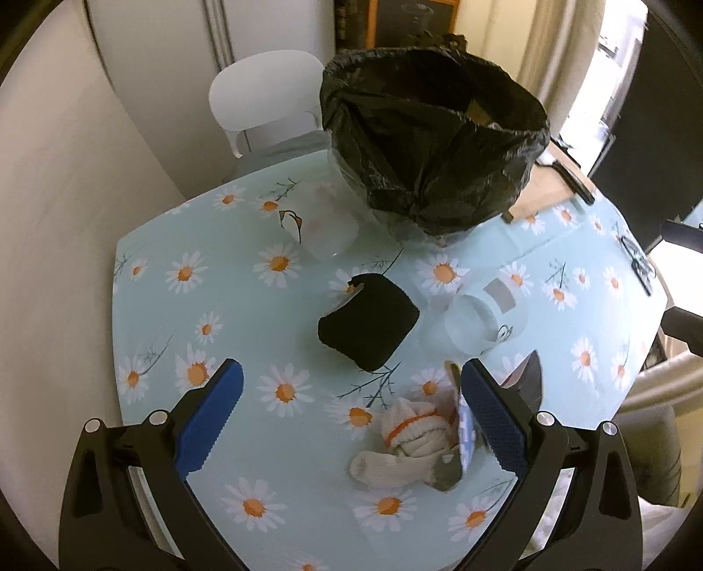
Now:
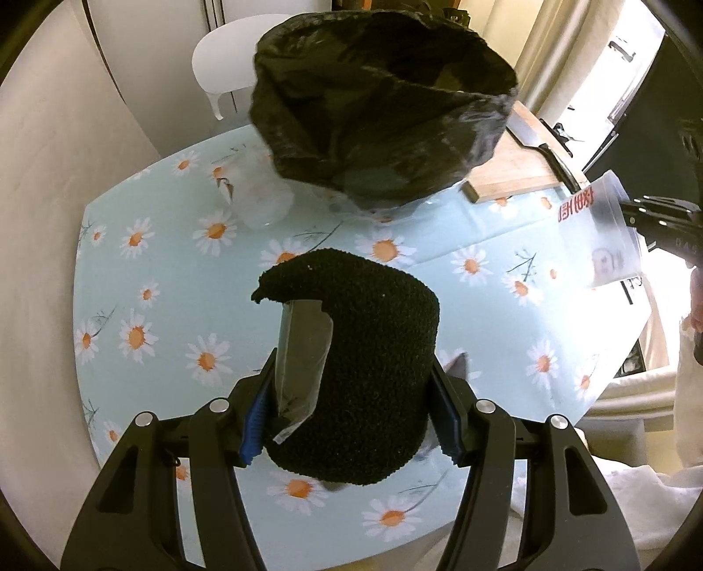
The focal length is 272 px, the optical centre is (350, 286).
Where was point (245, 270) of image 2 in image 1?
[315, 300]
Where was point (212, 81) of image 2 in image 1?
[231, 119]
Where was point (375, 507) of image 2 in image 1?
[460, 512]
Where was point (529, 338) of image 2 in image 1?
[571, 338]
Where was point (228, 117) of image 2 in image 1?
[247, 155]
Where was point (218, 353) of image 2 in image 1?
[297, 384]
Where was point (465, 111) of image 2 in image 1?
[520, 147]
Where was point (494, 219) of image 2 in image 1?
[527, 236]
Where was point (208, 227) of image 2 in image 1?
[269, 260]
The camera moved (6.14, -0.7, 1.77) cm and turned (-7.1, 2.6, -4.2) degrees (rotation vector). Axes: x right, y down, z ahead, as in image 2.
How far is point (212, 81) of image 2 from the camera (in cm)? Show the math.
Same point in image 1: (231, 119)
Lens distortion: too large to triangulate
Depth: about 61.5 cm
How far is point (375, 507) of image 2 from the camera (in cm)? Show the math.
Same point in image 1: (460, 512)
Lens distortion: too large to triangulate
Depth: about 19.9 cm
